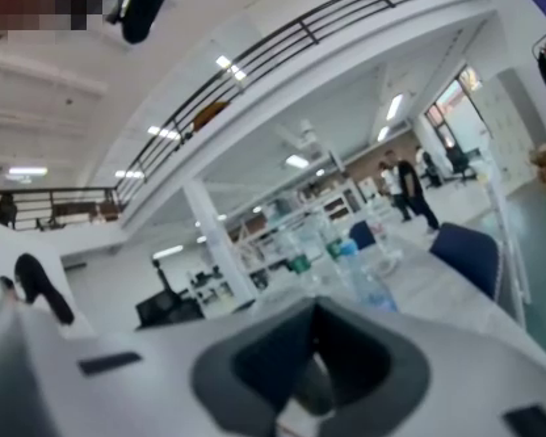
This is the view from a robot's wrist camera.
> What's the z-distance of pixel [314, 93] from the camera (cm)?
211.8 cm
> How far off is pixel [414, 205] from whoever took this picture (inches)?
99.8 in
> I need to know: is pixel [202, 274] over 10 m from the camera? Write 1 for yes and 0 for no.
0
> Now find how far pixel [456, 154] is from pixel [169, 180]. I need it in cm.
671.4 cm
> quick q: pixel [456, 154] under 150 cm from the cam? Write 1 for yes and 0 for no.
0
